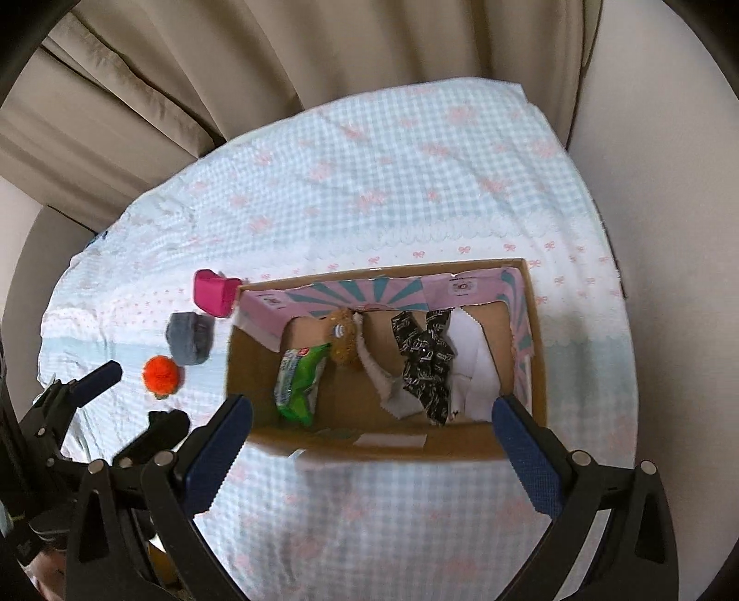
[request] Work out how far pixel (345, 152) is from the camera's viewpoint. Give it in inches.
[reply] I'd estimate 16.2 inches.
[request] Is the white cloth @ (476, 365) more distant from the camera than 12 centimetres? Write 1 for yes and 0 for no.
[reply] 1
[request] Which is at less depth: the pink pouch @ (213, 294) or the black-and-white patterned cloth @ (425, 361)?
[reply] Should be the black-and-white patterned cloth.
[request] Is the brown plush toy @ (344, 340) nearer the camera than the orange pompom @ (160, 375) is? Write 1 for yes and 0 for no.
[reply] 1
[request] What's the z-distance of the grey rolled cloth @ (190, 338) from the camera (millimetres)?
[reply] 365 millimetres from the camera.
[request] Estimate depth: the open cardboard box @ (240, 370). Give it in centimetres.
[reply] The camera is 27.7 centimetres from the open cardboard box @ (240, 370).
